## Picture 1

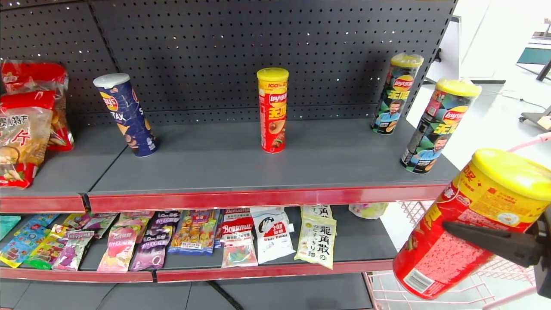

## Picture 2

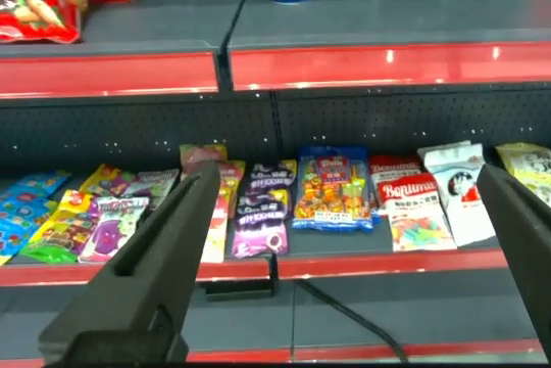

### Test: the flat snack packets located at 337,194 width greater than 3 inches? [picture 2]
Yes

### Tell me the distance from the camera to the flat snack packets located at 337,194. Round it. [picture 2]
Approximately 27 inches

